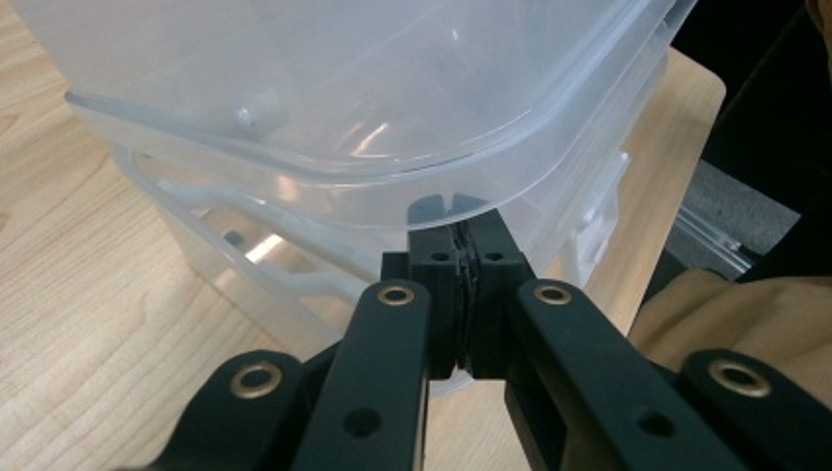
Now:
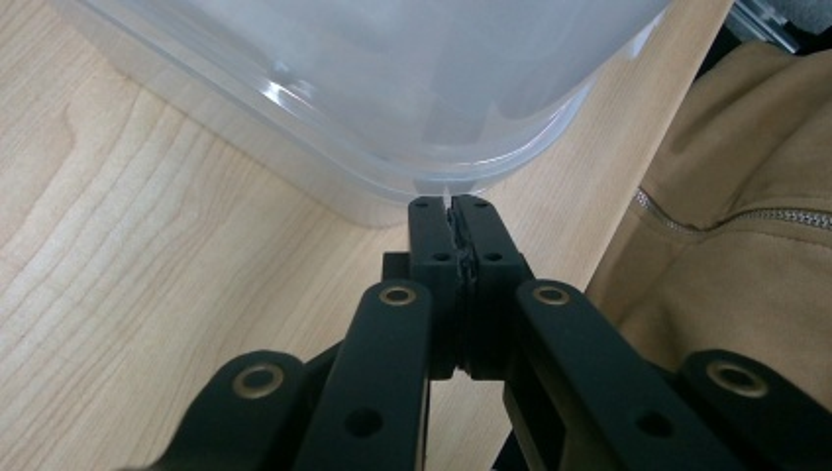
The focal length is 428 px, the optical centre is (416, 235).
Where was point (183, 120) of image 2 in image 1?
[231, 310]
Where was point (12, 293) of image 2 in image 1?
[48, 451]
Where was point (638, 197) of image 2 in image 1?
hidden
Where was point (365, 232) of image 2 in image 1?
hidden
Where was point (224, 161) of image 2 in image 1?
[257, 345]
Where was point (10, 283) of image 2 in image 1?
[51, 441]
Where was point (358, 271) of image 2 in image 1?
hidden
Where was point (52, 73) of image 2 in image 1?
[143, 268]
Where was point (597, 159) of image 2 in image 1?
hidden
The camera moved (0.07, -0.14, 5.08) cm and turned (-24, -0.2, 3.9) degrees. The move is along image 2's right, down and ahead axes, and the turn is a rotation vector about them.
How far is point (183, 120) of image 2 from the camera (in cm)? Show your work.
Same point in image 1: (231, 310)
Lens distortion: small
Corrected for the turn = (231, 310) rotated by (24, 0.2, -3.9) degrees = (230, 141)
Parallax in x = 230 - 183 = 47 px
Pixels from centre = 230 - 416 = -186 px
Depth = (focal length * move right - pixels from centre * move ahead) / parallax = (428 * 0.07 - (-186) * 5.08) / 47 = (29.96 - (-944.88)) / 47 = 974.84 / 47 = 20.7 cm
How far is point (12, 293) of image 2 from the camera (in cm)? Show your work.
Same point in image 1: (48, 451)
Lens distortion: small
Corrected for the turn = (48, 451) rotated by (24, 0.2, -3.9) degrees = (101, 276)
Parallax in x = 101 - 12 = 89 px
Pixels from centre = 101 - 416 = -315 px
Depth = (focal length * move right - pixels from centre * move ahead) / parallax = (428 * 0.07 - (-315) * 5.08) / 89 = (29.96 - (-1600.2)) / 89 = 1630.16 / 89 = 18.3 cm
